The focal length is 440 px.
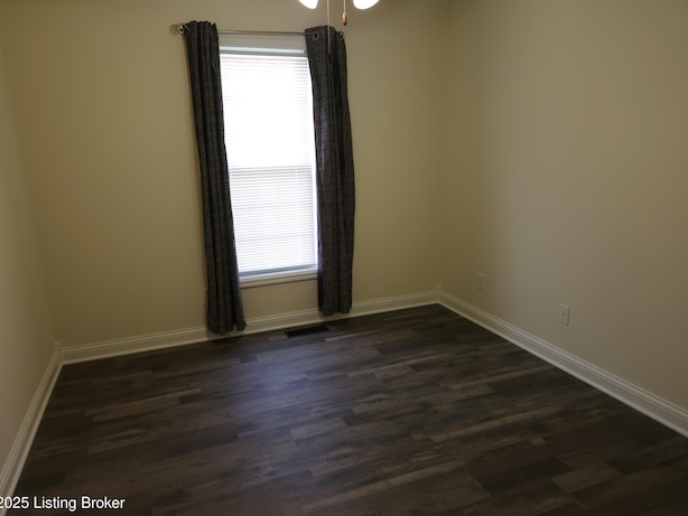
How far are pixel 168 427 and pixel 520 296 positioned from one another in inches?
95.5

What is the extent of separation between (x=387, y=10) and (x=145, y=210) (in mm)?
2397

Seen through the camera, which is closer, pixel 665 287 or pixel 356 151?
pixel 665 287

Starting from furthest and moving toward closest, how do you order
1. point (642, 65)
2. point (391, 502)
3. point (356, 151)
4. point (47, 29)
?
point (356, 151) → point (47, 29) → point (642, 65) → point (391, 502)

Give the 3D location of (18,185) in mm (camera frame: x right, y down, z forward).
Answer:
(-1965, -439, 2635)

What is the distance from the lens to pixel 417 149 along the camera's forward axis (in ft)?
12.4

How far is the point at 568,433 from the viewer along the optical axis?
7.15 ft

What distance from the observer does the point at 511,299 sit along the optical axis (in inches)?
127

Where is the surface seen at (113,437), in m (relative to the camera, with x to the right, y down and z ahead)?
(-1.19, 0.93, 2.26)

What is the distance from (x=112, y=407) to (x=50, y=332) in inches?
34.5

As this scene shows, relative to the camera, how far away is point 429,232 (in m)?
3.98

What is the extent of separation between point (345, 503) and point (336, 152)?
244cm

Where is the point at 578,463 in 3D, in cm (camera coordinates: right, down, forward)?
(105, 92, 197)

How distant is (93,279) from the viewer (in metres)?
3.08

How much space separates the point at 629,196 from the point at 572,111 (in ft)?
2.04

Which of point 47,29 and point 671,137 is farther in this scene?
point 47,29

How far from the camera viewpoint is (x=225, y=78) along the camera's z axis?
124 inches

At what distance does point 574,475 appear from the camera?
190 centimetres

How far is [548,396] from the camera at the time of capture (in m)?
2.51

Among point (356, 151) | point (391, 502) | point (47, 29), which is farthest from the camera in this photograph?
point (356, 151)

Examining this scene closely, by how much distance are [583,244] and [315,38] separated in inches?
91.1

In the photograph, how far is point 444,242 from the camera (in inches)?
158

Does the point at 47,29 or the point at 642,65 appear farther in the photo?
the point at 47,29
